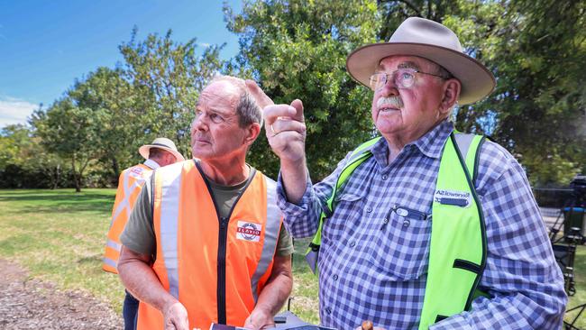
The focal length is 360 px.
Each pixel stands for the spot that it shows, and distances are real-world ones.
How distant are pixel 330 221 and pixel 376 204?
27cm

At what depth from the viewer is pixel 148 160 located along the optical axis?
18.4 feet

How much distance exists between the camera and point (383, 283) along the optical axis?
1487 mm

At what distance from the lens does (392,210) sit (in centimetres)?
157

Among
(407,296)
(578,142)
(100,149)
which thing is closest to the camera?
(407,296)

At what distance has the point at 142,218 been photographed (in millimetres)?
2080

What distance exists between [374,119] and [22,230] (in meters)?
16.0

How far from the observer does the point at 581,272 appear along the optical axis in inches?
355

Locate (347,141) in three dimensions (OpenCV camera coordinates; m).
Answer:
(1.83, -0.80, 12.18)

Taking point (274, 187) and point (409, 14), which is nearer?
point (274, 187)

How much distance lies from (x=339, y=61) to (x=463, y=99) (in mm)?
9642

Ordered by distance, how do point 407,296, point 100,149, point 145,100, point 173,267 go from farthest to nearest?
point 100,149
point 145,100
point 173,267
point 407,296

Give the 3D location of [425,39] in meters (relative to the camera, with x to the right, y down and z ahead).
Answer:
(0.64, -0.61, 1.75)

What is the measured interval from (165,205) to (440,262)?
150 cm

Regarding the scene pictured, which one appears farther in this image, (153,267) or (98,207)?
(98,207)

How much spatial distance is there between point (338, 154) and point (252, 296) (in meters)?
10.8

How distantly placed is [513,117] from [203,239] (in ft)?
39.2

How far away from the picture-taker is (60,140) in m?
33.1

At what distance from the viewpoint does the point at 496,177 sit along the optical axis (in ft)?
4.50

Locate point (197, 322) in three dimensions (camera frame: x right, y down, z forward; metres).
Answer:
(-0.51, 0.84, 1.94)

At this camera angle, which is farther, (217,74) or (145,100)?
(145,100)

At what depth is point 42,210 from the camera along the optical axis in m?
19.9

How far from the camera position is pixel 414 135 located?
1783mm
